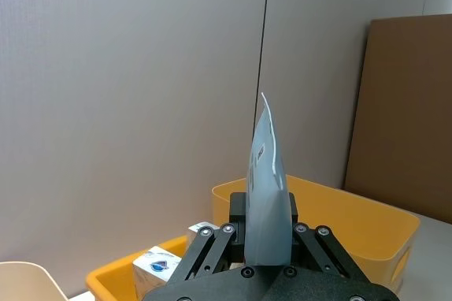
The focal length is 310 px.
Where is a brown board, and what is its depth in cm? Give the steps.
Position in the image: (427, 146)
Edge pixels: (424, 16), (424, 213)
Apparent size = 213 - 16 = 197 px
Actual size ~ 51.6 cm
Distance from the camera = focal length * actual size / apparent size = 310 * 51.6 / 197 = 81.2 cm
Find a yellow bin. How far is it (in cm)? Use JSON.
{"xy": [375, 231], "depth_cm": 53.9}
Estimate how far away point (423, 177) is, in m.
0.824
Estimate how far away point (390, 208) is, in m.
0.520
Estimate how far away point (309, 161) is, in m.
0.805
